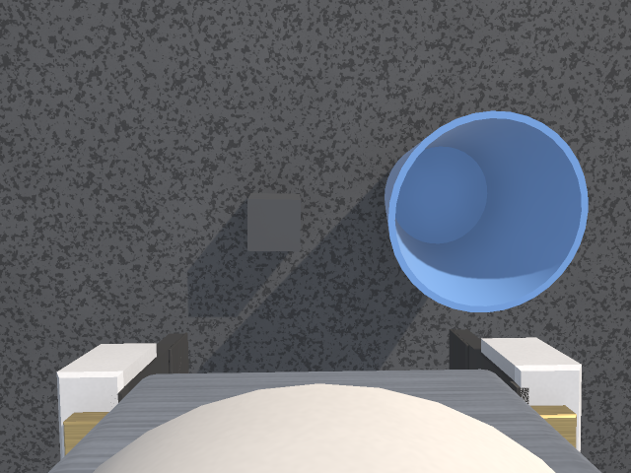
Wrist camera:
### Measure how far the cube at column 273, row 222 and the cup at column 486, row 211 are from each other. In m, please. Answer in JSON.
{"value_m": 0.124}

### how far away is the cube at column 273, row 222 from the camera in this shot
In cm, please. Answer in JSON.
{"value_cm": 26.9}

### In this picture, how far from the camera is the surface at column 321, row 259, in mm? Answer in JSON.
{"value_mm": 303}

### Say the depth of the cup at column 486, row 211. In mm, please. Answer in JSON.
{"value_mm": 297}

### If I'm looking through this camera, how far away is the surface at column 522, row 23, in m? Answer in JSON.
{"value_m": 0.284}

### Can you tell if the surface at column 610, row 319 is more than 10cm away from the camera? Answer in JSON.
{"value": true}

